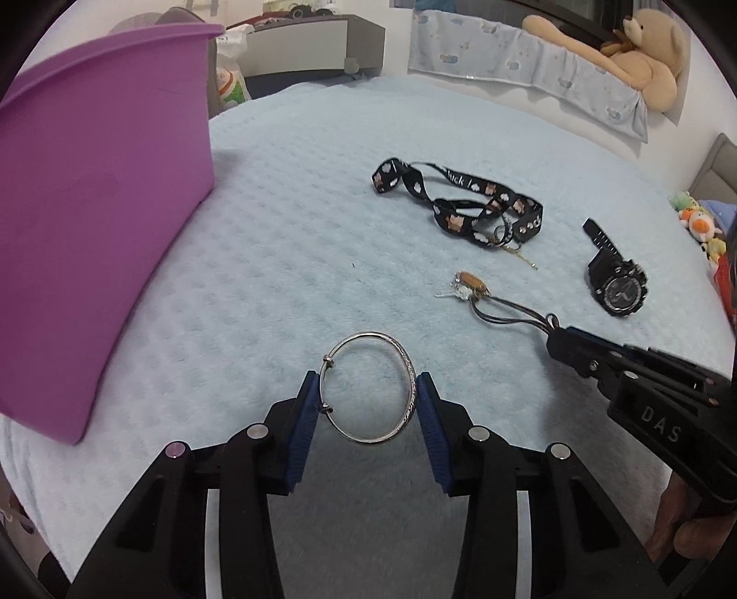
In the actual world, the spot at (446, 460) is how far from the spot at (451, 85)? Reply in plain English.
The distance separating the spot at (446, 460) and the spot at (451, 85) is roughly 131.1 centimetres.
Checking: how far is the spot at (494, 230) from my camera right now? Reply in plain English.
The spot at (494, 230) has a depth from the camera of 22.9 centimetres.
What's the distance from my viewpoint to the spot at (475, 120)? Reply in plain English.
By my estimate, the spot at (475, 120) is 51.7 centimetres from the camera.
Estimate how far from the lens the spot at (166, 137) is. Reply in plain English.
The spot at (166, 137) sits 14.4 centimetres from the camera.
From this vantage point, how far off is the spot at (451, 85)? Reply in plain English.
The spot at (451, 85) appears at a camera distance of 87.5 centimetres.
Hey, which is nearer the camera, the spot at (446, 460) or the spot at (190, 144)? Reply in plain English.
The nearer to the camera, of the spot at (446, 460) and the spot at (190, 144), is the spot at (446, 460).
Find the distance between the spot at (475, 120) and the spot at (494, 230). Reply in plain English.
The 3D distance between the spot at (475, 120) and the spot at (494, 230) comes to 48.7 centimetres.
